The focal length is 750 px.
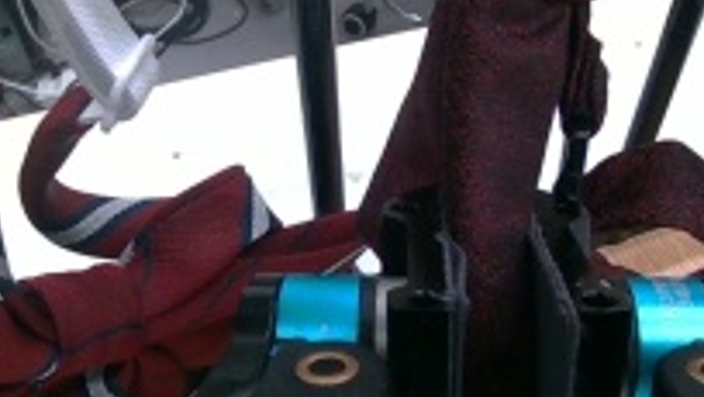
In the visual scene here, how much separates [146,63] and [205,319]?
0.05 meters

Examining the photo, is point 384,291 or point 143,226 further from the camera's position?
point 143,226

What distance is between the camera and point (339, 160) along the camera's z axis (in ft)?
0.54

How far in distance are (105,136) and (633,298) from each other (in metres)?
0.27

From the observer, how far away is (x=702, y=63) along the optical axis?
1.005 ft

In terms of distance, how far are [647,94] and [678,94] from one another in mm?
117

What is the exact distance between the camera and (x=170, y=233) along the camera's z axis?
132 millimetres

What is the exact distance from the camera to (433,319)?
7.6cm

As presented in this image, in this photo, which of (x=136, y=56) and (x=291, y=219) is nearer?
(x=136, y=56)

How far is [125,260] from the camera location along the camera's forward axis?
0.426 feet

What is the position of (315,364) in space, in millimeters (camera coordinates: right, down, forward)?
(-3, 16, 71)

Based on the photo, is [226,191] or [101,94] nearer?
[101,94]

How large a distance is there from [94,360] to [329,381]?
0.07 m

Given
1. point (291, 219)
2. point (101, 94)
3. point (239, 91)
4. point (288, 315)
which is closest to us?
point (288, 315)

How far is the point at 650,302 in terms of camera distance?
0.08 metres

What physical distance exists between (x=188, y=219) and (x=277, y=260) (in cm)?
1.9

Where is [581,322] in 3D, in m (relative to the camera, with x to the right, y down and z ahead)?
(0.024, 0.013, 0.076)

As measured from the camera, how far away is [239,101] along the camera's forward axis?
13.04 inches

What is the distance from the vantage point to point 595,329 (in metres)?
0.08

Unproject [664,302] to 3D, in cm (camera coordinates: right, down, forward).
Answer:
(3.4, 1.1, 7.8)

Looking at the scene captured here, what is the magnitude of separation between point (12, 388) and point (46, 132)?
39mm

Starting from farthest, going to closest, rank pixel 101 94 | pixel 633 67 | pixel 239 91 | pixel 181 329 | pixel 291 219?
pixel 239 91, pixel 633 67, pixel 291 219, pixel 181 329, pixel 101 94

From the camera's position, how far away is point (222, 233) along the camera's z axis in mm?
134
